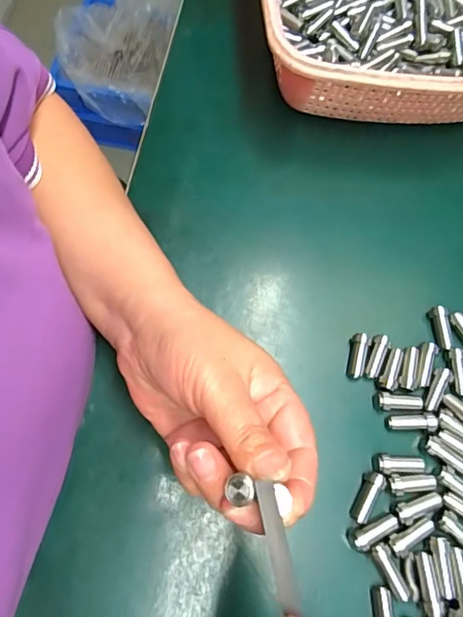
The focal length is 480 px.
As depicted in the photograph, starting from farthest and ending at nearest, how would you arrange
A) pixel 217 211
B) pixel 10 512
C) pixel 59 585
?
pixel 217 211
pixel 59 585
pixel 10 512

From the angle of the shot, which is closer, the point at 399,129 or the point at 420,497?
the point at 420,497

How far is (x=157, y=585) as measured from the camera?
0.872 feet

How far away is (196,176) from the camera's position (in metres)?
0.341

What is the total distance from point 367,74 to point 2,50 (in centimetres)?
21.1

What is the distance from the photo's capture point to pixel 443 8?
369mm

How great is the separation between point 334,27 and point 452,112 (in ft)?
0.353

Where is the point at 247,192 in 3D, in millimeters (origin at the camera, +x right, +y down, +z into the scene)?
(11, -86, 342)

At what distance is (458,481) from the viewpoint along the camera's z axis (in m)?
0.288

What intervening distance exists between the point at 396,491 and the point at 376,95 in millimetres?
249

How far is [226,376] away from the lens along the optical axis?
223mm

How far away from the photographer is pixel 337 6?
0.356m

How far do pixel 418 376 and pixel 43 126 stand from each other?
28.0 centimetres

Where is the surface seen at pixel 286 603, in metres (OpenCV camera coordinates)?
(0.018, 0.102, 0.189)

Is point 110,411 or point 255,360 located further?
point 110,411

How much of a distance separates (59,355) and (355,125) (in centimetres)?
27.2

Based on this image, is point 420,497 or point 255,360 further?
point 420,497

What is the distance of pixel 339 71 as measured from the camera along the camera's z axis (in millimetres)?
285

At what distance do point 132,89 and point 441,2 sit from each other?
80.0 cm

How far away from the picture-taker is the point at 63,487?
275mm

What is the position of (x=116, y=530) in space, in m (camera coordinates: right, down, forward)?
(-0.062, 0.114, 0.269)

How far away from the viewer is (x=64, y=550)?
26.4 centimetres

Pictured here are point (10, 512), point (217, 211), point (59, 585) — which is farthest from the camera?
point (217, 211)
